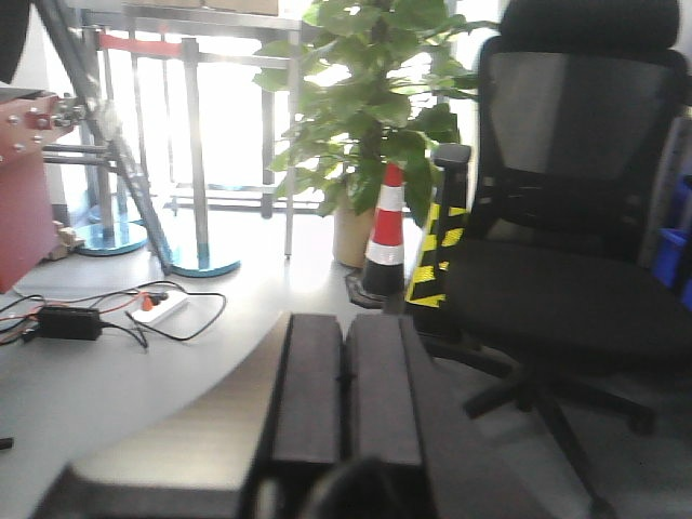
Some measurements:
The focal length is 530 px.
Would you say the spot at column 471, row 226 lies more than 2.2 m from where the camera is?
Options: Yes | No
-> No
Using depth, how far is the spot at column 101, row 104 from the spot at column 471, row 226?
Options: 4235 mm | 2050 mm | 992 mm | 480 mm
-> 992 mm
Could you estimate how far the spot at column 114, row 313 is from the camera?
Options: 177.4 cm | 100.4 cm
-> 177.4 cm
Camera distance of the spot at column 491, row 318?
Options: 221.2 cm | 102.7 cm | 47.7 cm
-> 102.7 cm
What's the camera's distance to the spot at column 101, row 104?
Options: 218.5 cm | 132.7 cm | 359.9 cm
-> 132.7 cm
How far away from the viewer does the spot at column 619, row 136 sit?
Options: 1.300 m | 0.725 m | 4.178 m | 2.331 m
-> 1.300 m
